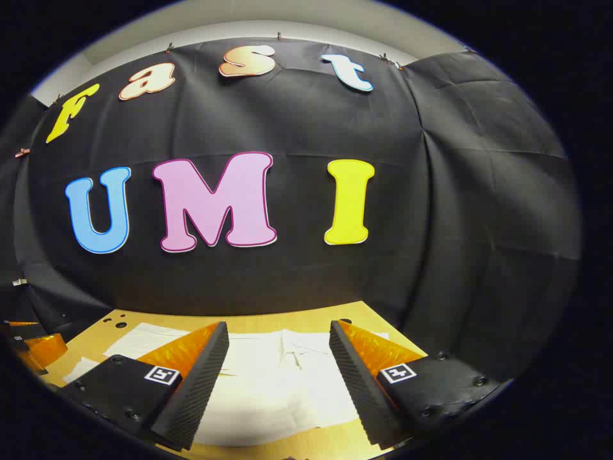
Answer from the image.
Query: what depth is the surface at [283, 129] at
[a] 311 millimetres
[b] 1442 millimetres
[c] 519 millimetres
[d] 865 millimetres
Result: [c] 519 millimetres
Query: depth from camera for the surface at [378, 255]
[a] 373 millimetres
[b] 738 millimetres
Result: [b] 738 millimetres
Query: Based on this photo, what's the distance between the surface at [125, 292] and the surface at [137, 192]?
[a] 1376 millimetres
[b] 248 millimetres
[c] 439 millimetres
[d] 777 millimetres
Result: [c] 439 millimetres
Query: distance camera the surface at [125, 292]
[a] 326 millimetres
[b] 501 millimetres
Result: [b] 501 millimetres
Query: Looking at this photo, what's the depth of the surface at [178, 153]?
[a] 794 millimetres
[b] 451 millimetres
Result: [b] 451 millimetres
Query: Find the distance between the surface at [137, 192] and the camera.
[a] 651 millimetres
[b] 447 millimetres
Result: [b] 447 millimetres
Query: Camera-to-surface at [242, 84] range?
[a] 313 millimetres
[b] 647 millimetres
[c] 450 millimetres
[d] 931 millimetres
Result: [c] 450 millimetres
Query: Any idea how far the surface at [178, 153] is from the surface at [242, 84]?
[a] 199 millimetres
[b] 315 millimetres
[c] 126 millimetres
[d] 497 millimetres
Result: [b] 315 millimetres
